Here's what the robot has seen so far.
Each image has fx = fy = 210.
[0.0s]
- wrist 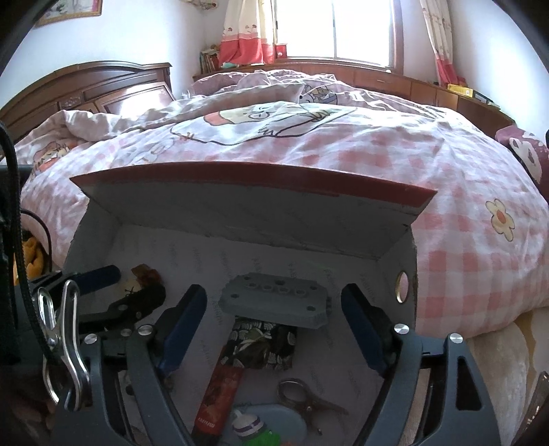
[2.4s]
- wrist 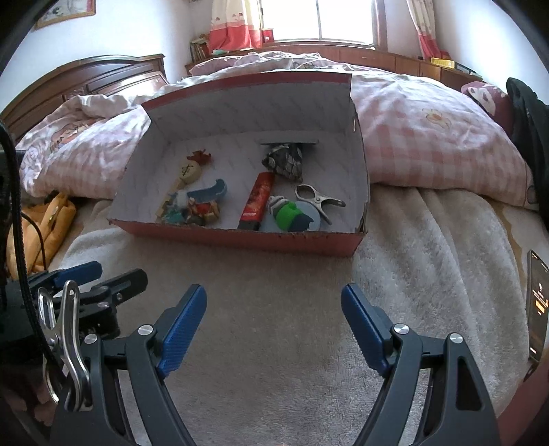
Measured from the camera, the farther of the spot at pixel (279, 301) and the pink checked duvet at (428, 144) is the pink checked duvet at (428, 144).
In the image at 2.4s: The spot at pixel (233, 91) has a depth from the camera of 21 centimetres.
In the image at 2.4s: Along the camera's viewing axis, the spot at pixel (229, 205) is 23 centimetres out.
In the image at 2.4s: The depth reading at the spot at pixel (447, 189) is 21 centimetres.
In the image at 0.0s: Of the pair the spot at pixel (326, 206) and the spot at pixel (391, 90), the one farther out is the spot at pixel (391, 90).
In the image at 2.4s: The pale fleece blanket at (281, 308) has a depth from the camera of 16 centimetres.
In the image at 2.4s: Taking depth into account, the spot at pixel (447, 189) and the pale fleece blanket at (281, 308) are 26 centimetres apart.
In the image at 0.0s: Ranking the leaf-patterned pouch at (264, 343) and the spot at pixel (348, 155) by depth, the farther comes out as the spot at pixel (348, 155).
